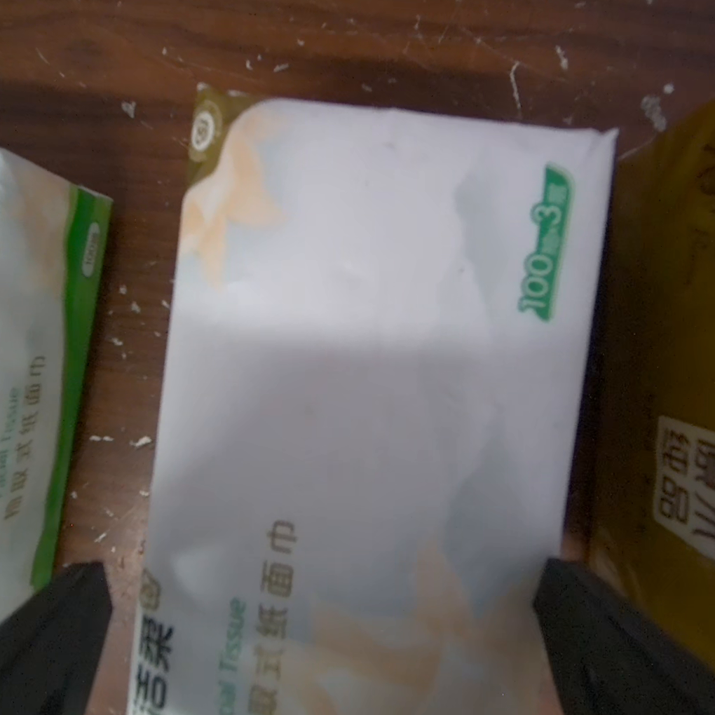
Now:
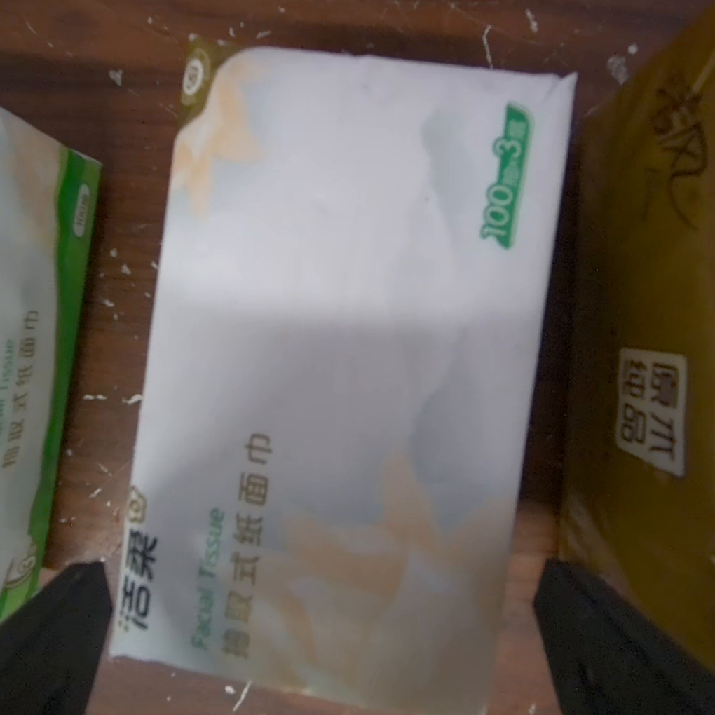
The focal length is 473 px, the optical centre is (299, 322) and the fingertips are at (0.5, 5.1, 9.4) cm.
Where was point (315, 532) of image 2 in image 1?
[343, 624]
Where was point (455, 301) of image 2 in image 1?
[491, 378]
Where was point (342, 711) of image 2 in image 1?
out of view
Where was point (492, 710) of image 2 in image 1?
out of view
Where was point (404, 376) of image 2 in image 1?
[436, 457]
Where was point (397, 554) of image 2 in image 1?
[432, 646]
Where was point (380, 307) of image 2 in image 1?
[410, 381]
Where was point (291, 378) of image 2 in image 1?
[313, 455]
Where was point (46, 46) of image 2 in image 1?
[58, 76]
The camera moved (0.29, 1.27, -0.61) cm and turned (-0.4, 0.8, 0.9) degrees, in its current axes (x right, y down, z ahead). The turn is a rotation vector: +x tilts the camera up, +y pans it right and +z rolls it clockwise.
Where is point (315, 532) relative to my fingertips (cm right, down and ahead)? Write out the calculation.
Same point in image 1: (343, 624)
Lens distortion: small
Corrected for the turn = (343, 624) rotated by (0.4, -0.8, -0.9) degrees = (341, 618)
Shift in y = 618 - 532 = 86 px
Pixels from centre = 618 - 322 = 296 px
Depth = (focal length * move down - pixels from centre * move ahead) / shift = (473 * 1.27 - 296 * (-0.61)) / 86 = (600.71 - (-180.56)) / 86 = 781.27 / 86 = 9.1 cm
Right of the camera: about 0.3 cm
Down from the camera: about 3.8 cm
Offset = (right, down, depth) - fingertips = (0.3, 3.8, 9.1) - (0.5, 5.1, 9.4) = (-0.2, -1.3, -0.3) cm
If I closed now, would that point be between the fingertips? maybe
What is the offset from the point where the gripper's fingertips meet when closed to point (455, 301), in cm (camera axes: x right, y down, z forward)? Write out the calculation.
Same point in image 1: (491, 378)
Lens distortion: small
Corrected for the turn = (491, 378) rotated by (0.4, -0.8, -0.9) degrees = (484, 371)
Shift in y = 371 - 301 = 70 px
Pixels from centre = 371 - 322 = 49 px
Depth = (focal length * move down - pixels from centre * move ahead) / shift = (473 * 1.27 - 49 * (-0.61)) / 70 = (600.71 - (-29.89)) / 70 = 630.6 / 70 = 9.0 cm
Right of the camera = (x - centre x) * depth / focal length = (455 - 299) * 9.0 / 473 = 3.0 cm
Down from the camera = (y - centre y) * depth / focal length = (301 - 322) * 9.0 / 473 = -0.4 cm
Offset = (right, down, depth) - fingertips = (3.0, -0.4, 9.0) - (0.5, 5.1, 9.4) = (2.5, -5.5, -0.4) cm
If I closed now, would that point be between the fingertips? no
